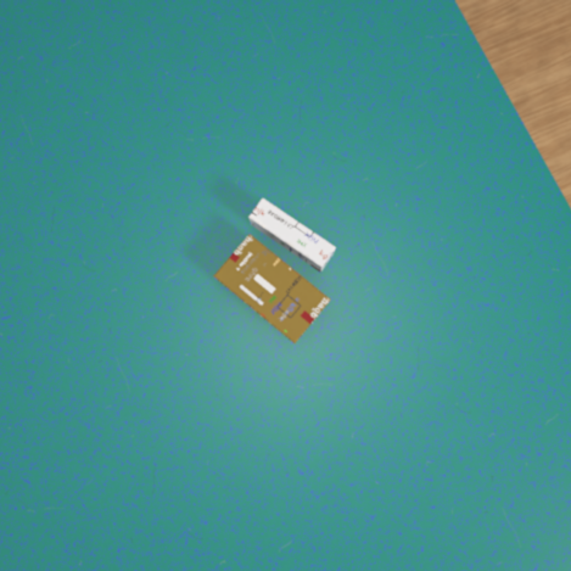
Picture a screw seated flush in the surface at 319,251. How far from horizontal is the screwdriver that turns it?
90°

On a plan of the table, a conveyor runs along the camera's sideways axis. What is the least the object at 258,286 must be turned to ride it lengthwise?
40°

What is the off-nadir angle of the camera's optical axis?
9°

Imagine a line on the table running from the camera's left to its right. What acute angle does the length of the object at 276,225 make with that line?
35°

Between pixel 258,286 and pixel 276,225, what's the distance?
4 centimetres

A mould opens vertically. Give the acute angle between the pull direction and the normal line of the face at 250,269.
0°

